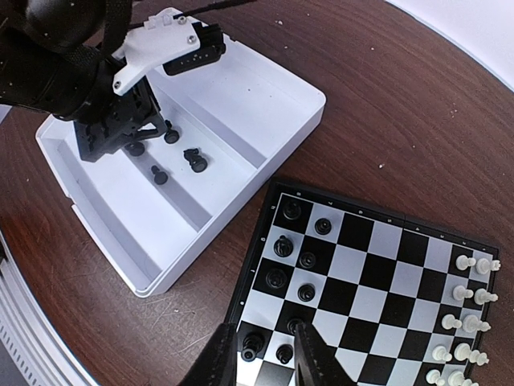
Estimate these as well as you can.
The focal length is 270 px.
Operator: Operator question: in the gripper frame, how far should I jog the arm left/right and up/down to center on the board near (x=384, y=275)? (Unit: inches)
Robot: To line the gripper up with the board near (x=384, y=275) in its own frame, it should move 4.5in to the right and 3.2in down.
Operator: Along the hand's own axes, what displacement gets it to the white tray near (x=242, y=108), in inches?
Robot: Move 1.0in to the left, 2.0in up and 10.1in forward.
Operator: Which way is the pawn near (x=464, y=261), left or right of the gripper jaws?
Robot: Right.
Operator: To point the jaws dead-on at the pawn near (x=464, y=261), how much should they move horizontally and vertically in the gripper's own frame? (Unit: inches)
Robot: The in-plane displacement from the gripper axis to the pawn near (x=464, y=261) amounts to 8.2in to the right and 2.7in down.
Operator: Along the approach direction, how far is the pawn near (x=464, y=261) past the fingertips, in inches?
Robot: 4.4in forward.
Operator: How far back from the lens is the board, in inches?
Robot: The board sits about 9.2in away.
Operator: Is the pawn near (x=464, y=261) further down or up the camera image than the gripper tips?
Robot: In the camera image, the pawn near (x=464, y=261) appears further up.
